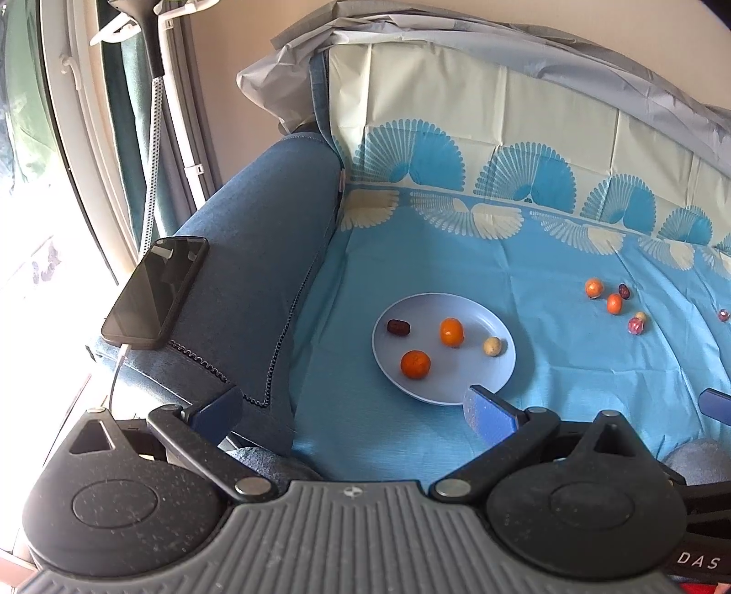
### Check whether the distance from the camera to the dark phone near <154, 293> exceeds 20 in.
No

### How far does the blue sofa armrest near <256, 256> lie from the point of view of this shot?
Roughly 16.0 in

### Range to the spot at <608, 142>?
Roughly 23.6 in

### For this image, determine the depth of the plate near <500, 366>.
Roughly 16.7 in

